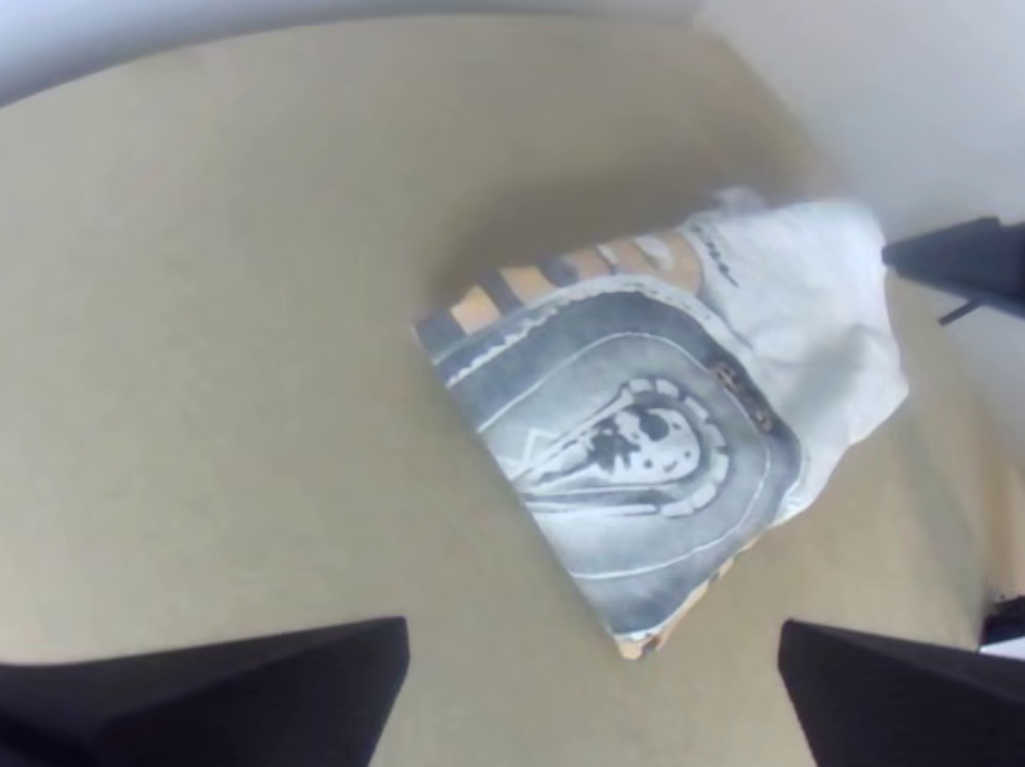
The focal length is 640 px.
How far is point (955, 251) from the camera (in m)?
0.236
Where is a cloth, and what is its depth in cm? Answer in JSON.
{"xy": [668, 365], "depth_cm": 27.1}
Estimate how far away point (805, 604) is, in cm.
35.1
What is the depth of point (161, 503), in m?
0.194
